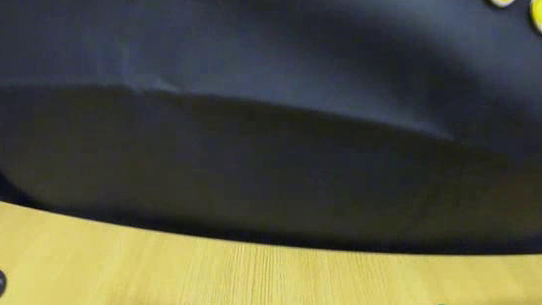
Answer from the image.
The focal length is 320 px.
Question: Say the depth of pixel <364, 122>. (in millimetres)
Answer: About 258 mm.

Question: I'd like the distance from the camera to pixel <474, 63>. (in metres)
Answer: About 0.225 m.

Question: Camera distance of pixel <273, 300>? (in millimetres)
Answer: About 262 mm.

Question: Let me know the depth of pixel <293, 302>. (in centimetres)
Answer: About 26.1 cm.

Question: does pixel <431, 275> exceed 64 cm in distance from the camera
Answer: Nope.

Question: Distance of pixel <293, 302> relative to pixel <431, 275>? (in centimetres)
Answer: About 17.1 cm.

